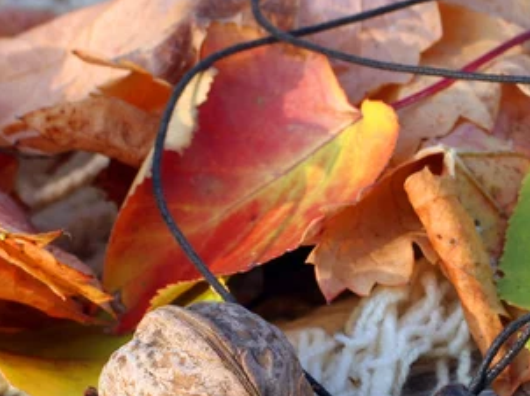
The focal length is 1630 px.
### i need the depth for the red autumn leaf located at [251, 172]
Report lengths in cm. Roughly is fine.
34 cm

